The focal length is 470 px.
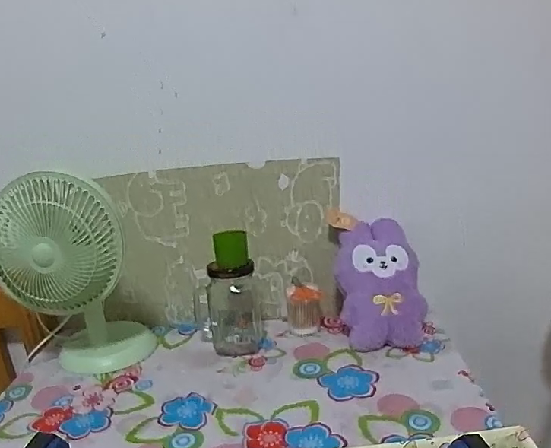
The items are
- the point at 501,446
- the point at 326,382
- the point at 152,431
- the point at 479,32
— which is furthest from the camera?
the point at 479,32

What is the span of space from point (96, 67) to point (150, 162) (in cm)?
20.2

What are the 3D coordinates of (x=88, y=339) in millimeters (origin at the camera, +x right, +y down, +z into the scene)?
(-318, 188, 732)

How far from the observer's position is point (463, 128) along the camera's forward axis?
76.8 cm

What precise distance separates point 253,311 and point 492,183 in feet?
1.589

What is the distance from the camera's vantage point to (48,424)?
0.524m

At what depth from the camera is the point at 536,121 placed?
75.9 cm

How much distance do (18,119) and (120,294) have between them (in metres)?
0.390

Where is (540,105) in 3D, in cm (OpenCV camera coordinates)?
(48.6, -23.9, 75.2)

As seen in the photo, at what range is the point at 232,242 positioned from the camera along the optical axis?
682 mm

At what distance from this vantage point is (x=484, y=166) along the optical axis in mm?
780

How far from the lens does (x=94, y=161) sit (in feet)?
2.579

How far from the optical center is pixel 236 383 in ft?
2.032

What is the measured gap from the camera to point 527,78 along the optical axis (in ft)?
2.440

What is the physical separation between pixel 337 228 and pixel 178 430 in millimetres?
438

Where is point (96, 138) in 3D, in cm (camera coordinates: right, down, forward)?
(-31.0, -16.0, 77.8)

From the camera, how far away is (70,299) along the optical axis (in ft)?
2.016

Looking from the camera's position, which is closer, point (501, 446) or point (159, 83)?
point (501, 446)

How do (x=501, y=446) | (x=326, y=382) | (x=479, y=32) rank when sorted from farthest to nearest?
(x=479, y=32) > (x=326, y=382) > (x=501, y=446)

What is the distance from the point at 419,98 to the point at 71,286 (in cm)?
62.7

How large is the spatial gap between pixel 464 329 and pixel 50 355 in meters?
0.771

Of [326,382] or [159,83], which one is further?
[159,83]

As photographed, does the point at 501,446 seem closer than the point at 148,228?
Yes
